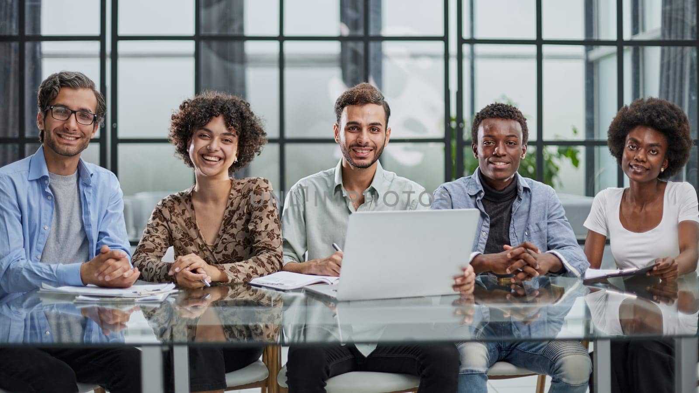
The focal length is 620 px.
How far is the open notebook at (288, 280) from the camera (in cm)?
195.2
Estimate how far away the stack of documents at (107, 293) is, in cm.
172.8
